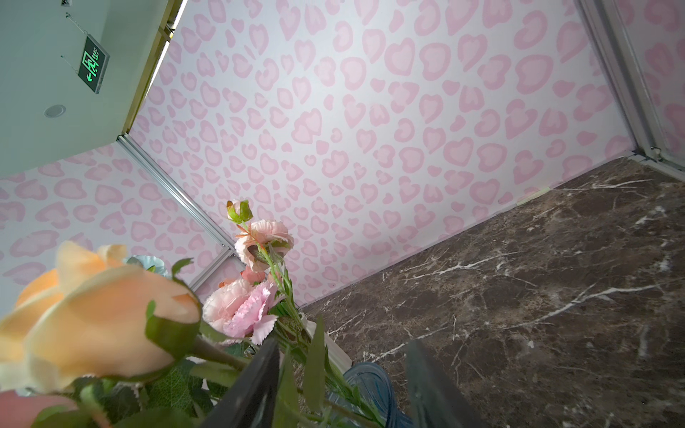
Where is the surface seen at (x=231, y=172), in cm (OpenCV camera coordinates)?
(-39.6, -14.5, 87.0)

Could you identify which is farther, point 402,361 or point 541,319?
point 402,361

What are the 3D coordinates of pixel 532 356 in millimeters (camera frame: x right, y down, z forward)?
(295, 202, 365)

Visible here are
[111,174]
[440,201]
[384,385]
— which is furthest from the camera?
[111,174]

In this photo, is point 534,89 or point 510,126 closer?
point 534,89

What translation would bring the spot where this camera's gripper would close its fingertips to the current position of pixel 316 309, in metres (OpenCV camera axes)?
(-0.092, 0.298, 0.853)

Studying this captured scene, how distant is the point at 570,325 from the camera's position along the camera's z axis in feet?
1.186

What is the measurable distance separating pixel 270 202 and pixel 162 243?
406 millimetres

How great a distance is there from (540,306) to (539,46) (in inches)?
19.00

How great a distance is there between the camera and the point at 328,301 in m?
0.926

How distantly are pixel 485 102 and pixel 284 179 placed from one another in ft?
1.996

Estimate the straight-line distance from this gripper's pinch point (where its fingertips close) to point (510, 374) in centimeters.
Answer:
41.9

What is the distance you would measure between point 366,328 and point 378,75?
2.062 ft

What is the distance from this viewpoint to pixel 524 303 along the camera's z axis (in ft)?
1.407

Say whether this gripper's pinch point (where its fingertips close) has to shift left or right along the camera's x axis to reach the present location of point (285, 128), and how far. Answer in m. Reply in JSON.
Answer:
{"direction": "left", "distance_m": 0.167}

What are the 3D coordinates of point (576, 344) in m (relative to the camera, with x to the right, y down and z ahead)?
(0.338, 0.172, 0.341)

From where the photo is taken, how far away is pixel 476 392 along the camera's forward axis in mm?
382

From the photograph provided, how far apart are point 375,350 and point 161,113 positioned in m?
0.980

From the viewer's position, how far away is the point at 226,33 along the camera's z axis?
65.8 centimetres

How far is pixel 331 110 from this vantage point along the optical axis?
2.217 feet

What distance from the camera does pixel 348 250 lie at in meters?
0.889

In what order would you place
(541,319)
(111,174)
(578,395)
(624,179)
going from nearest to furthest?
(578,395)
(541,319)
(624,179)
(111,174)

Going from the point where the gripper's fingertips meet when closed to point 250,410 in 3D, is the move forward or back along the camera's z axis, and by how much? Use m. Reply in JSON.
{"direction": "back", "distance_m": 0.027}

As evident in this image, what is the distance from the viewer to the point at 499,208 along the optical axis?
659 millimetres

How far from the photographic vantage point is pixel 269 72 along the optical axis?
26.62 inches

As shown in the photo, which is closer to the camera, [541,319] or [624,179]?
[541,319]

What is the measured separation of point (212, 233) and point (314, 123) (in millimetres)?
625
